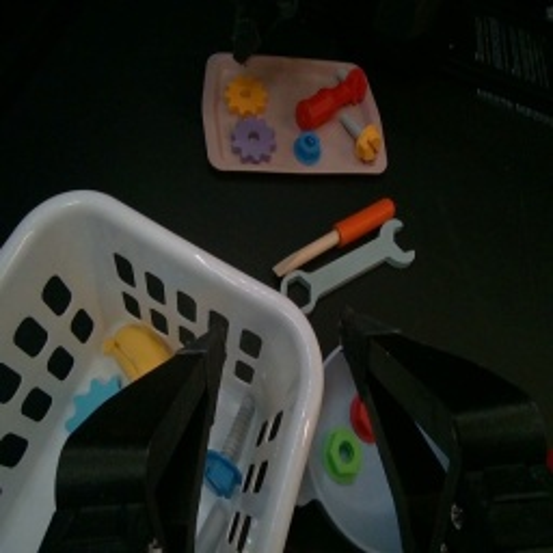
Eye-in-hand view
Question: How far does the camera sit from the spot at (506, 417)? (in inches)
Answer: 2.9

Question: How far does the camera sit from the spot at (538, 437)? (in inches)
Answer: 2.8

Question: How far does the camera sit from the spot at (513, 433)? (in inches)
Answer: 2.8

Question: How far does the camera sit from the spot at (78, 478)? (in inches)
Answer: 2.7

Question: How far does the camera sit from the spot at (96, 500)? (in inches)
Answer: 2.7

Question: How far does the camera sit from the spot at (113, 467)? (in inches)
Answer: 2.7

